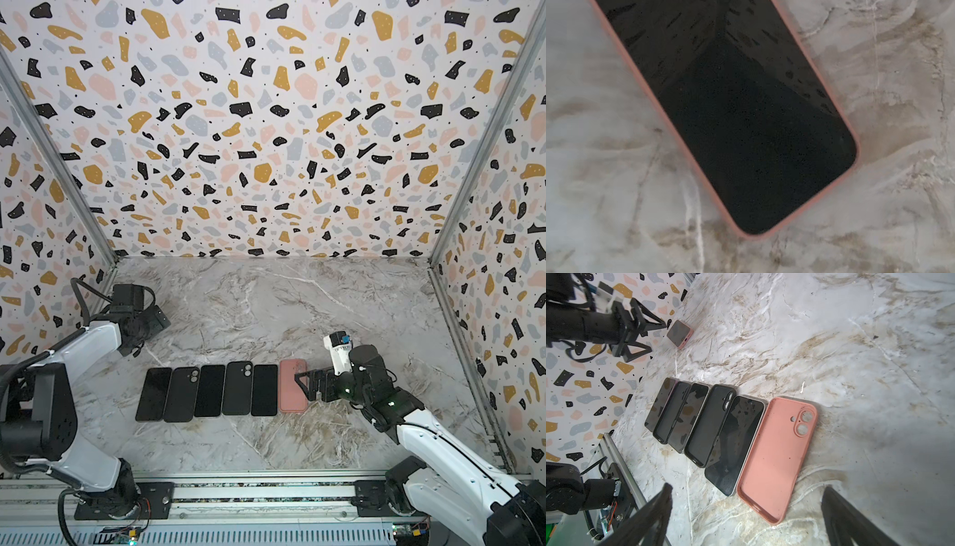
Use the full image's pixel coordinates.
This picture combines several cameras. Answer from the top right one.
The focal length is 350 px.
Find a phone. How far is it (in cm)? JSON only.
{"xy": [715, 63], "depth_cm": 16.4}
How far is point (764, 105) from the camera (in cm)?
16.7
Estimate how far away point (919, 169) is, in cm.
18.9
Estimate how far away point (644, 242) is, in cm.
16.1
